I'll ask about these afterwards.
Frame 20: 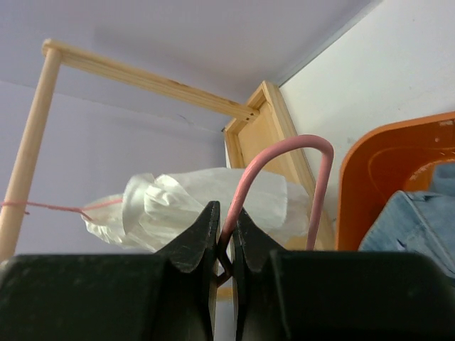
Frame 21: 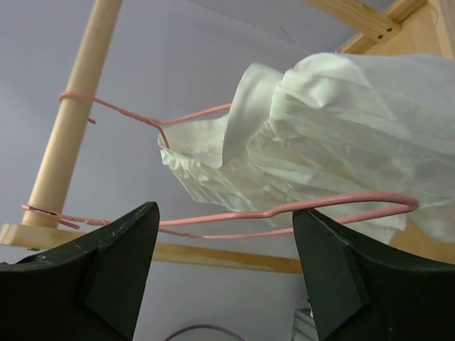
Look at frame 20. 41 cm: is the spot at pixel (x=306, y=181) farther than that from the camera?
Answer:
Yes
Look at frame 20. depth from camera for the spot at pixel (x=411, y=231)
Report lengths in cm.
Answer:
Estimated at 28.8 cm.
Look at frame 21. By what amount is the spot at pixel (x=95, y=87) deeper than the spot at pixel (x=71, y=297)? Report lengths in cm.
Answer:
Roughly 24.1 cm.
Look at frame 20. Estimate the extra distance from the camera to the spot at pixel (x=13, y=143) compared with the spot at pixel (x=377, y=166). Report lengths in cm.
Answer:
The gap is 31.1 cm.
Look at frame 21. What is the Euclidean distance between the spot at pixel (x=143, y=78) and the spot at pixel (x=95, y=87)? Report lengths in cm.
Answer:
My estimate is 36.1 cm.
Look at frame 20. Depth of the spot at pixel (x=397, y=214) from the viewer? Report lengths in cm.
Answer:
Depth: 29.9 cm.
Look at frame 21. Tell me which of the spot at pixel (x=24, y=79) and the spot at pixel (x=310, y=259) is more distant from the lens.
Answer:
The spot at pixel (x=24, y=79) is the farther one.
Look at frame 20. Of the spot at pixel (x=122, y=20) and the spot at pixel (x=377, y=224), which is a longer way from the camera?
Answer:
Looks like the spot at pixel (x=122, y=20).
